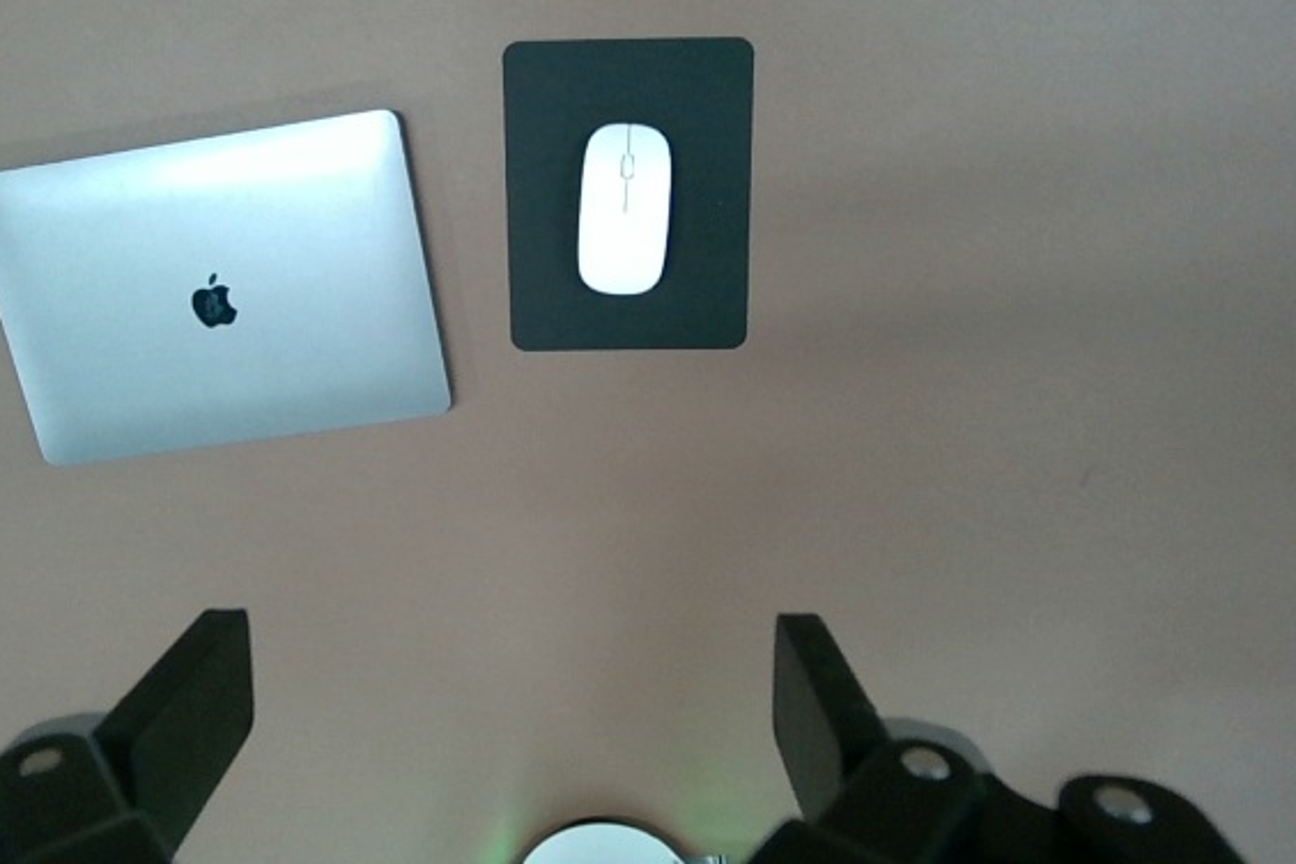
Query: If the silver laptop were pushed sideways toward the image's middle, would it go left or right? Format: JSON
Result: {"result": "right"}
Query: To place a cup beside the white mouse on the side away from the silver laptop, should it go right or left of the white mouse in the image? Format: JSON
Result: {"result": "right"}
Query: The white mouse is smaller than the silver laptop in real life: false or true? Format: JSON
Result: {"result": "true"}
